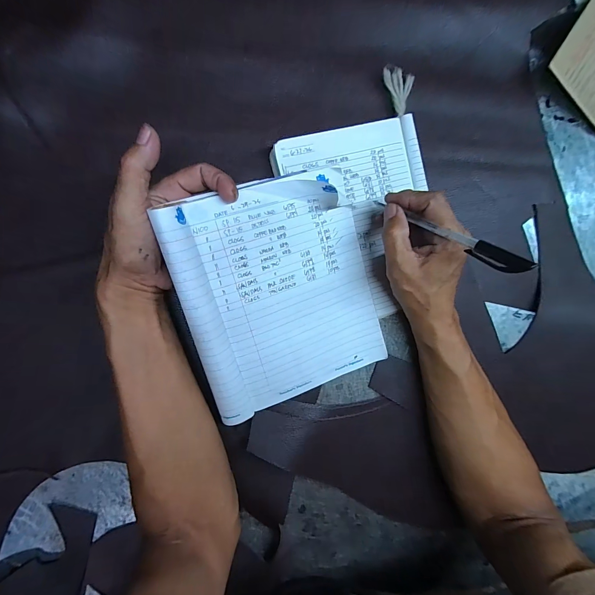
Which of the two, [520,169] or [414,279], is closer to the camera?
[414,279]

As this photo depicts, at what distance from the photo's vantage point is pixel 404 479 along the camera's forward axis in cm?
35.6

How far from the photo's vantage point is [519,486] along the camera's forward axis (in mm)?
292

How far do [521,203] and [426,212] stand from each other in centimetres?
18.8

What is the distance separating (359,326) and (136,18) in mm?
365

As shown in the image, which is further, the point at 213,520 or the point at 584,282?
the point at 584,282

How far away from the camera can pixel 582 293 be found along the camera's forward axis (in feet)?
1.23

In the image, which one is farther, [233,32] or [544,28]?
[544,28]

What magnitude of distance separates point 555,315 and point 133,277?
0.45m

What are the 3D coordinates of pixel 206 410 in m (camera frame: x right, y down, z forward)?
(-0.086, 0.107, 0.293)

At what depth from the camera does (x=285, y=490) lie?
0.33m

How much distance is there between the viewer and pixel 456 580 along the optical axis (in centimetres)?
38.2

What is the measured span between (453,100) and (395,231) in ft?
0.66

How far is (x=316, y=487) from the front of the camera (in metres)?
0.35

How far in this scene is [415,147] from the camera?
0.33m

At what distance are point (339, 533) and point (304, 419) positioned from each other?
0.15m

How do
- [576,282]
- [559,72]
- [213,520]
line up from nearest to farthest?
[213,520]
[559,72]
[576,282]

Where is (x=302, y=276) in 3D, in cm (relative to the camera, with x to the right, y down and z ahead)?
(0.5, -2.0, 29.8)

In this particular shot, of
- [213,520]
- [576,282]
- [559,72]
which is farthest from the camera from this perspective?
[576,282]

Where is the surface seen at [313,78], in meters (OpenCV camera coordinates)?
(0.016, -0.225, 0.317)

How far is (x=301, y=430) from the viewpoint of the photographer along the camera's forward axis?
1.064ft

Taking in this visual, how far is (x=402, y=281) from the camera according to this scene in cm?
28.0

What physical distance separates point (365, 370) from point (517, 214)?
0.845 ft
